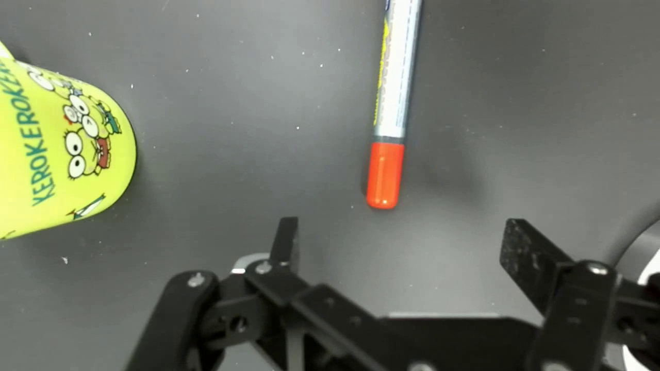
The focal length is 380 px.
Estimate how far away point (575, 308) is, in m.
0.090
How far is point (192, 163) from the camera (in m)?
0.227
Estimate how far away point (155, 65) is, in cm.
22.2
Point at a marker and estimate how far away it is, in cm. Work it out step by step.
Position in the image: (396, 77)
Edge pixels: (375, 101), (408, 105)
Size in the image = sqrt((408 - 375)^2 + (105 - 101)^2) = 33 px
Physical size ≈ 1.8 cm
Distance = focal length * physical size / size in the image = 380 * 1.8 / 33 = 20.7 cm
